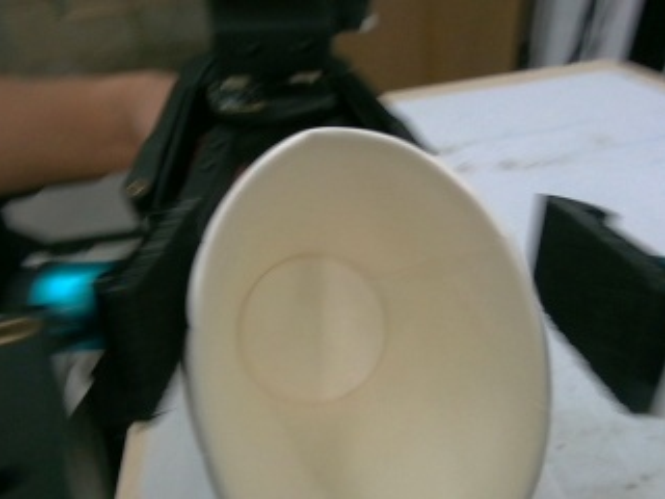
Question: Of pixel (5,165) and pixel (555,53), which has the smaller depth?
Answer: pixel (5,165)

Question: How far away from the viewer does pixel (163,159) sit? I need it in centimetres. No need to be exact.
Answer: 15

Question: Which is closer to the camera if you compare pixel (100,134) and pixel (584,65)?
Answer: pixel (100,134)

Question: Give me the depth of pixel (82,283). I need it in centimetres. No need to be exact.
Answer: 7

